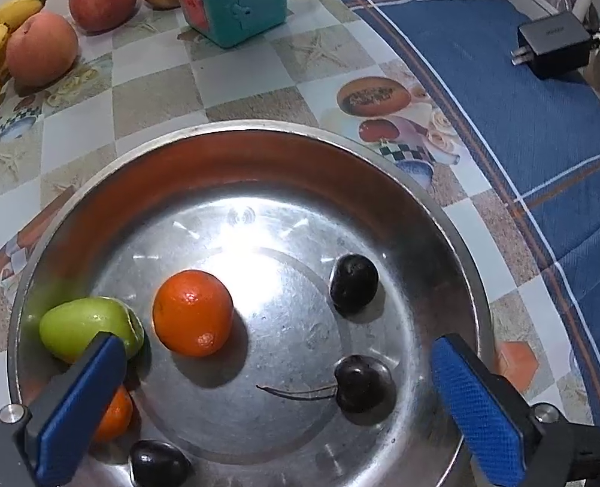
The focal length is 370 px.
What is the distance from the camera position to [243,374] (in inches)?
6.82

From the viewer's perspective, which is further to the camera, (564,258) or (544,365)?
(564,258)

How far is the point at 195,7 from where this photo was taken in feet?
0.784

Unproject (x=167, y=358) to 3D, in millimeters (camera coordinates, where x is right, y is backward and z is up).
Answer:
(-68, -176, -60)

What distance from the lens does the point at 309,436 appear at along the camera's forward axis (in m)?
0.161

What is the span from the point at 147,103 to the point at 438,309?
23.7cm

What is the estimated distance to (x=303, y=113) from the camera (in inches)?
9.21

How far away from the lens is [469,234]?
0.656 feet

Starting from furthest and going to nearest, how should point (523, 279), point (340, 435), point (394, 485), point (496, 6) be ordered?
1. point (496, 6)
2. point (523, 279)
3. point (340, 435)
4. point (394, 485)

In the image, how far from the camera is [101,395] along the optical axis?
0.086 metres

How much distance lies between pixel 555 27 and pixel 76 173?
16.25 inches

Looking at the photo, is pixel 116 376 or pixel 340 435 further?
pixel 340 435

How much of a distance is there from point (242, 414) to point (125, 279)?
0.324ft

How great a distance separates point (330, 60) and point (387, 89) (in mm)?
50

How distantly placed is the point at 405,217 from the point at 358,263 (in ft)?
0.114

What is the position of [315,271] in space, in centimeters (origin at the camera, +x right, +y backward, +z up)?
(0.8, -19.4, -1.5)

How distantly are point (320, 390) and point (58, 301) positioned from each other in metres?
0.147

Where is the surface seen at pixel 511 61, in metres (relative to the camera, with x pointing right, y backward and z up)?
(0.196, -0.265, 0.162)

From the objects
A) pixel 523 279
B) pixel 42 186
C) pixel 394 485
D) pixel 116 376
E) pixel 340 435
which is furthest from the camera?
pixel 42 186

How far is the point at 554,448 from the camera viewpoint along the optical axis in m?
0.055

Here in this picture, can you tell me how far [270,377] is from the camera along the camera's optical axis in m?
0.173

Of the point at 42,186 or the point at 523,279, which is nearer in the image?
the point at 523,279

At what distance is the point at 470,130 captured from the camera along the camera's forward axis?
0.231m
